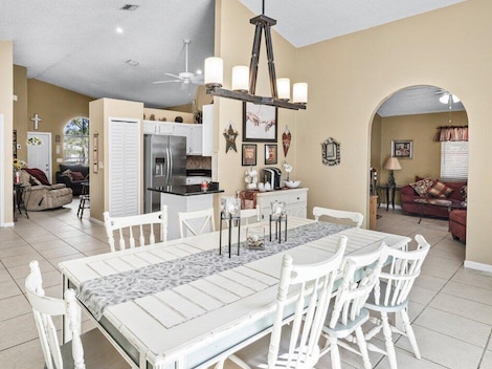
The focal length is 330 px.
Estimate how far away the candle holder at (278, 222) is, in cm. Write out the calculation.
Endpoints: (277, 200), (277, 243)
True span: about 30.4 cm
Span in the image = 243 - 200 = 43 px
Depth = focal length * true span / span in the image = 330 * 30.4 / 43 = 233.3 cm
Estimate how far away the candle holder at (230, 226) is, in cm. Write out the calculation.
Endpoints: (230, 196), (229, 258)
True span: about 38.7 cm
Span in the image = sqrt((230 - 229)^2 + (258 - 196)^2) = 62 px
Depth = focal length * true span / span in the image = 330 * 38.7 / 62 = 206.0 cm
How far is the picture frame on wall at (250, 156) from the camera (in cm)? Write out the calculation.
Endpoints: (249, 143), (249, 166)
True span: about 36.1 cm
Span in the image = 166 - 143 = 23 px
Depth = focal length * true span / span in the image = 330 * 36.1 / 23 = 518.0 cm
